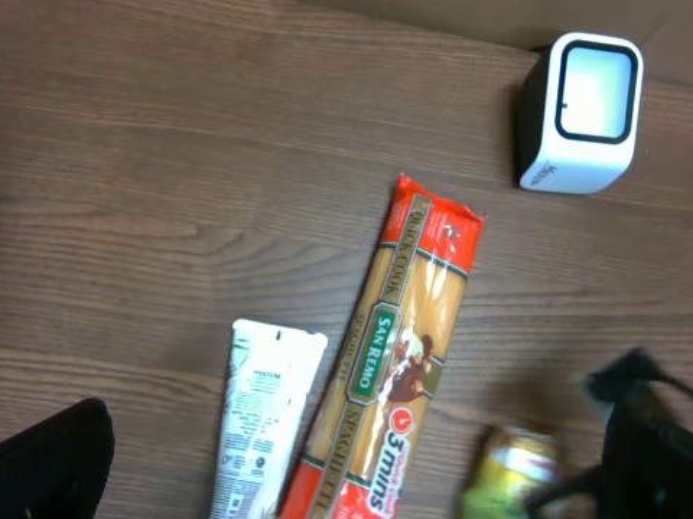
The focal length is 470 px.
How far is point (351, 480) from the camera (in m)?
0.33
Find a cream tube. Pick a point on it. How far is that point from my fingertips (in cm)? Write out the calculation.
Where the fingertips would meet: at (347, 426), depth ≈ 9.5 cm
Cream tube: at (277, 352), depth ≈ 37.0 cm
Ahead = object depth − fingertip depth = 37.0 − 9.5 = 27.5 cm
Right of the fingertips ≈ -5.8 cm
Down from the fingertips ≈ 3.9 cm
Straight-line distance = √(ahead² + right² + down²) = √(27.5² + (-5.8)² + 3.9²) = 28.4 cm
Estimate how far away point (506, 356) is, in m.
0.41
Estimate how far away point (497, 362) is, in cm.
41.1
